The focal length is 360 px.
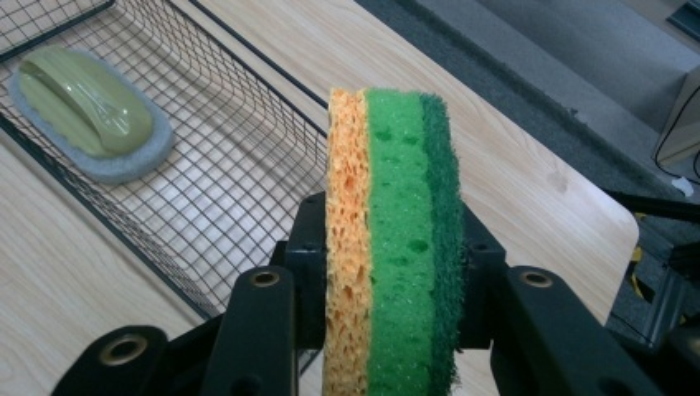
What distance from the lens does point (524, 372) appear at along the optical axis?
0.200 feet

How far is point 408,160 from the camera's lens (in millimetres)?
77

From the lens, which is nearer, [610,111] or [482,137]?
[482,137]

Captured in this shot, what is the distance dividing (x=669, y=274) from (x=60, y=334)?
1.431 meters

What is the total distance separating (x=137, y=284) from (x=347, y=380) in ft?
0.854

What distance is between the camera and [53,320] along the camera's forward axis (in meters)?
0.254

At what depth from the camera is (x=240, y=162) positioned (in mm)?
323

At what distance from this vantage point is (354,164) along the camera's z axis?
7.8 centimetres

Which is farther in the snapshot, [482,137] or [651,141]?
[651,141]

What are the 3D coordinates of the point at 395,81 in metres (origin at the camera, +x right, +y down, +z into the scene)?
(0.051, -0.129, 0.392)

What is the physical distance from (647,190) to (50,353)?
4.971ft

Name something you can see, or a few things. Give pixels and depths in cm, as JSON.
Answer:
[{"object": "layered sponge", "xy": [395, 240], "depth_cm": 7.2}]

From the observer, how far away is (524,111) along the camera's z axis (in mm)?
1191

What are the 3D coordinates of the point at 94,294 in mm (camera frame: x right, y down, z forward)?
(-189, 71, 265)

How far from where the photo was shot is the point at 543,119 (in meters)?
1.196

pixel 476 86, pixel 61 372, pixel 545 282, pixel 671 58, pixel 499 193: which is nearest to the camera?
pixel 545 282

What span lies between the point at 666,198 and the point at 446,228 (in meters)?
1.506

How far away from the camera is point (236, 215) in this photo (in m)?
0.305
